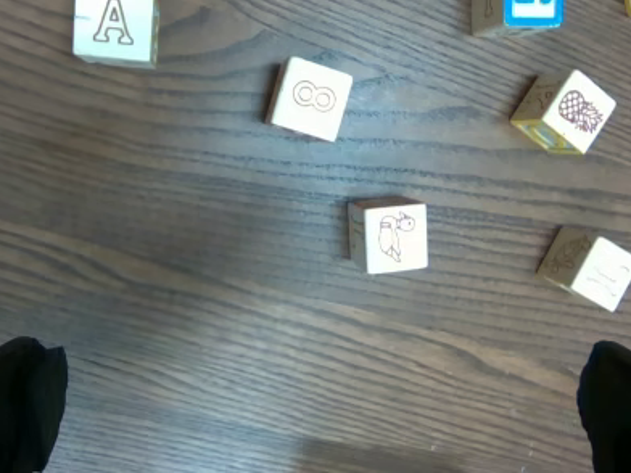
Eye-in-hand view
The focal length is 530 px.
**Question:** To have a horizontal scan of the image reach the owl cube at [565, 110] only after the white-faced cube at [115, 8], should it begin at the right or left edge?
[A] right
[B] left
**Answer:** B

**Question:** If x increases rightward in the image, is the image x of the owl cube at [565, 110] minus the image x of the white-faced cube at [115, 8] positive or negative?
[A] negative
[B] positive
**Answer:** B

